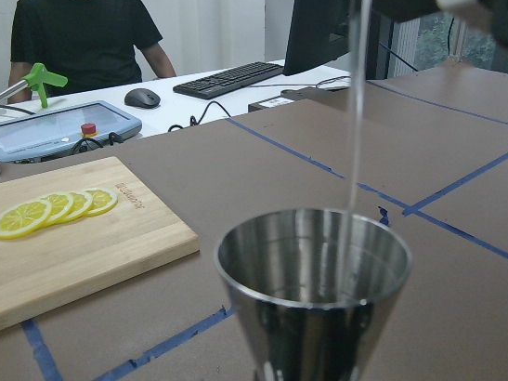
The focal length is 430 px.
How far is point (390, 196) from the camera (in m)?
0.546
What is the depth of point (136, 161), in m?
0.625
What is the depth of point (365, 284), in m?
0.143
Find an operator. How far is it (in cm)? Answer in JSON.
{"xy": [79, 23], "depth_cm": 159.9}
